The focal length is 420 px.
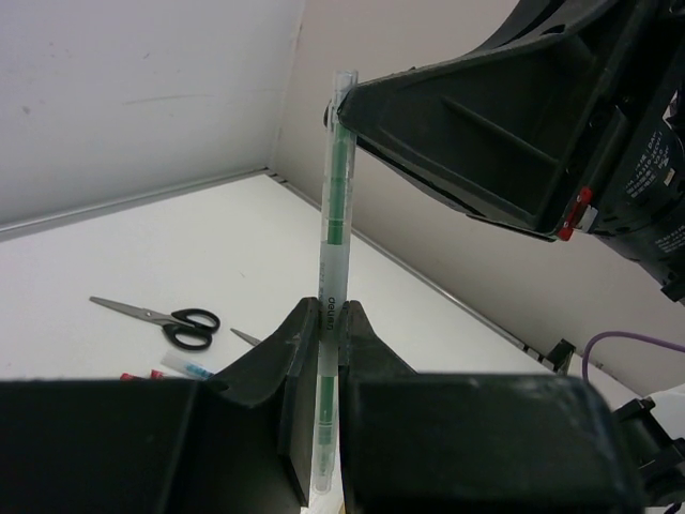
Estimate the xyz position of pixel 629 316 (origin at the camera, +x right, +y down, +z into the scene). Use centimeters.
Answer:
(47.3, 9.0, 68.8)

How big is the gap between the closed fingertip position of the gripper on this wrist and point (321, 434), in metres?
0.042

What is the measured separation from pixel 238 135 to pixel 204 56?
18.7 centimetres

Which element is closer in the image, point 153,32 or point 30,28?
point 30,28

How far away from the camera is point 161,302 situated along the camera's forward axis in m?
0.535

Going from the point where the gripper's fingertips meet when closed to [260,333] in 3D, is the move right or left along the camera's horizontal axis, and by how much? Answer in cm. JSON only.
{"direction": "left", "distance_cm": 10.6}

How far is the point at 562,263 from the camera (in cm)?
71.7

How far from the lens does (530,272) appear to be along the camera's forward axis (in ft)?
2.468

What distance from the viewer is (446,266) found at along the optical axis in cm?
83.6

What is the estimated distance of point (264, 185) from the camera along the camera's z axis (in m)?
0.868

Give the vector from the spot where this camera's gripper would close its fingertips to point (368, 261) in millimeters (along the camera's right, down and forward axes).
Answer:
(49, -17, 625)

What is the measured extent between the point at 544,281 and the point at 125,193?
0.754 metres

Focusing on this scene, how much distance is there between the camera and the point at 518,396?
33mm

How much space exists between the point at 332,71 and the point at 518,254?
50.4 centimetres

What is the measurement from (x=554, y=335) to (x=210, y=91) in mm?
768

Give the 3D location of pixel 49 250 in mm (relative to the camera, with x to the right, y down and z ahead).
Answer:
(-387, -16, 541)

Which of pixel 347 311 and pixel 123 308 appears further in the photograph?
pixel 123 308

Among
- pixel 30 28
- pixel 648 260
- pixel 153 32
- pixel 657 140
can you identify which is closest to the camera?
pixel 657 140

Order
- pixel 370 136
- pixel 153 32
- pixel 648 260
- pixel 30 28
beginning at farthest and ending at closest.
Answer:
pixel 153 32
pixel 30 28
pixel 648 260
pixel 370 136

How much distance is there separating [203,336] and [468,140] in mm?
450

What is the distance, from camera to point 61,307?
480mm

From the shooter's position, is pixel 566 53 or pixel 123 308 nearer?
pixel 566 53

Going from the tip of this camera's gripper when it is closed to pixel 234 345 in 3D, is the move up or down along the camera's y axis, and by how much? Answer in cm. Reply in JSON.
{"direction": "down", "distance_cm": 8.7}

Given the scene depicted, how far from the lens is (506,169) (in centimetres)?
14.6

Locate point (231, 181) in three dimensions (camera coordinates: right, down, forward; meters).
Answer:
(-0.228, -0.162, 0.837)

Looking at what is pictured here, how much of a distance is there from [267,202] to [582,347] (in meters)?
0.642

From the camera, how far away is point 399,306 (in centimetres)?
70.0
